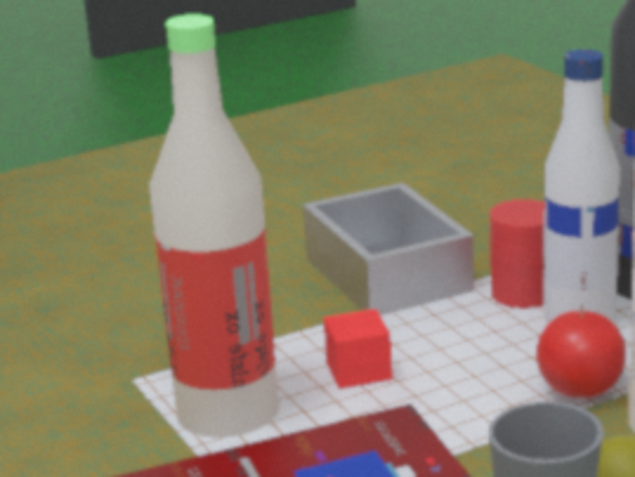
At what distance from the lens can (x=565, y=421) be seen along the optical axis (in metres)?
0.93

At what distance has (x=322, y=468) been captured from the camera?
103.9 cm

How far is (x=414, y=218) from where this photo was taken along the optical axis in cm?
137.8

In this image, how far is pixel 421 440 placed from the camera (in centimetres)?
106.1

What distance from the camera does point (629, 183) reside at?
123.7cm

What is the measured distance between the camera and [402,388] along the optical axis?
3.836 feet

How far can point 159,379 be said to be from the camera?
47.62 inches

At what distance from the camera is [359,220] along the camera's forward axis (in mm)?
1391
